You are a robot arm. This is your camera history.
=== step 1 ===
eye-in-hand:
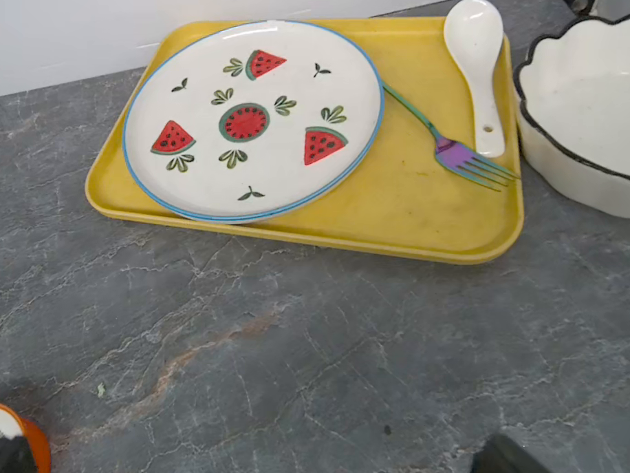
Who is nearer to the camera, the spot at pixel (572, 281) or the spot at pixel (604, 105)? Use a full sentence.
Comparing the spot at pixel (572, 281) with the spot at pixel (604, 105), the nearer to the camera is the spot at pixel (572, 281).
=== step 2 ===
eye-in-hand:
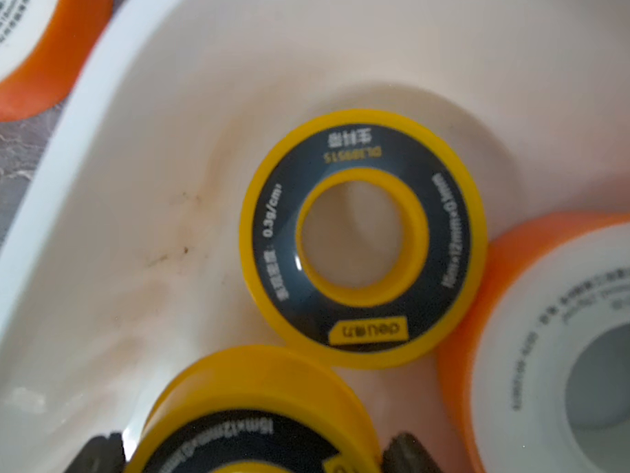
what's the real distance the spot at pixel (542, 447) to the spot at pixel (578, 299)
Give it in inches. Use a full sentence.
The direct distance between the spot at pixel (542, 447) and the spot at pixel (578, 299) works out to 1 in.
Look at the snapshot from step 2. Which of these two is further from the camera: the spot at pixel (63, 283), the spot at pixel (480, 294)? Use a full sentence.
Depth comparison of the spot at pixel (63, 283) and the spot at pixel (480, 294): the farther is the spot at pixel (480, 294).
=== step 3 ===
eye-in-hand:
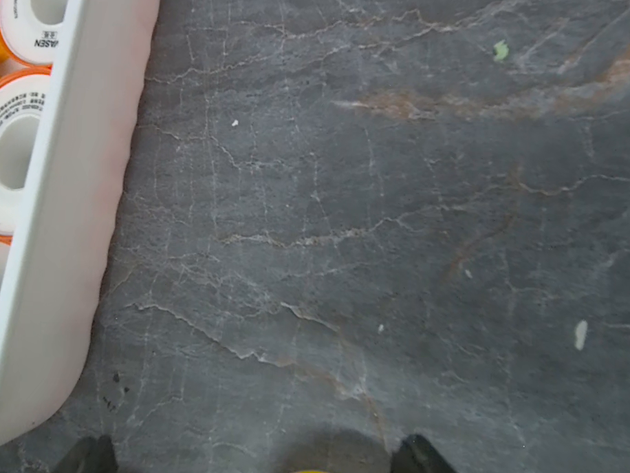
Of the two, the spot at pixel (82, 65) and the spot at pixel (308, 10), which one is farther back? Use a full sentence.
Of the spot at pixel (82, 65) and the spot at pixel (308, 10), the more remote from the camera is the spot at pixel (308, 10).
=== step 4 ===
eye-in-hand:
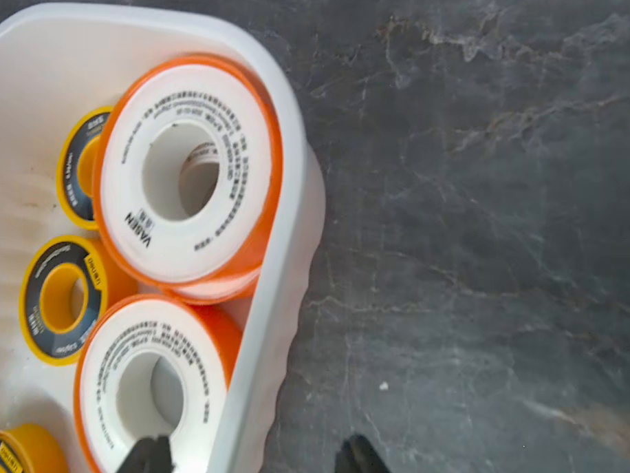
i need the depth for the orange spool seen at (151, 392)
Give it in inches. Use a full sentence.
The orange spool seen at (151, 392) is at a depth of 7 in.
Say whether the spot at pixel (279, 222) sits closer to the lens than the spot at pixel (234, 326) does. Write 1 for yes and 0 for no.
1
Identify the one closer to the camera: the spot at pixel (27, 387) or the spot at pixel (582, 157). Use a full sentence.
The nearer to the camera, of the spot at pixel (27, 387) and the spot at pixel (582, 157), is the spot at pixel (582, 157).
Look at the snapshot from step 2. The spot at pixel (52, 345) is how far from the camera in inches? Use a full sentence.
The spot at pixel (52, 345) sits 3 in from the camera.
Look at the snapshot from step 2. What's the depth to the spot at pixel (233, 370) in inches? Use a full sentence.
Seen from the camera, the spot at pixel (233, 370) lies at a depth of 4 in.
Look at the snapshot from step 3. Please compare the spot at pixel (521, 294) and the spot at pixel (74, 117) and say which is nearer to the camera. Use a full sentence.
Looking at the spot at pixel (521, 294) and the spot at pixel (74, 117), the camera sits closer to the spot at pixel (74, 117).
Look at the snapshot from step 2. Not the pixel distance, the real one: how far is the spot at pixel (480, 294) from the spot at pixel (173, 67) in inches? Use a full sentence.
The straight-line distance between the spot at pixel (480, 294) and the spot at pixel (173, 67) is 3 in.
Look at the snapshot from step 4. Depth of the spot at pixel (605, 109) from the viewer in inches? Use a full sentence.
From where the picture was taken, the spot at pixel (605, 109) is about 6 in away.
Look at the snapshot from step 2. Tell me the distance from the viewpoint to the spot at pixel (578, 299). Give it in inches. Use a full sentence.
Seen from the camera, the spot at pixel (578, 299) lies at a depth of 4 in.
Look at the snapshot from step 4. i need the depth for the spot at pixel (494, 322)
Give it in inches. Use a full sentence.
In camera coordinates, the spot at pixel (494, 322) has a depth of 7 in.
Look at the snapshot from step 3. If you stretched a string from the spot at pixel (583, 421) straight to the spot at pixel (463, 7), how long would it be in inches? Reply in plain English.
Straight-line distance, the spot at pixel (583, 421) to the spot at pixel (463, 7): 6 in.
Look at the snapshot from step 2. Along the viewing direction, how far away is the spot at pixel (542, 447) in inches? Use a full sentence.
Measured from the camera, the spot at pixel (542, 447) is 4 in away.
